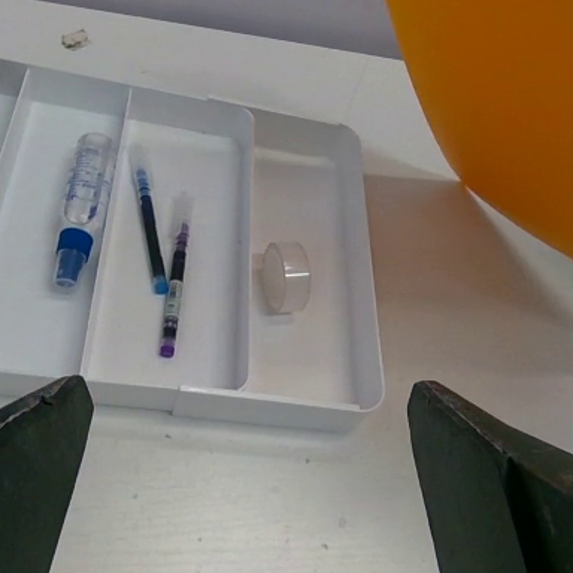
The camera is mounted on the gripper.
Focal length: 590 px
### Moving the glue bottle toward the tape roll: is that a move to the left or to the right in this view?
right

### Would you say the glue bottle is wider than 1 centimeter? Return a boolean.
true

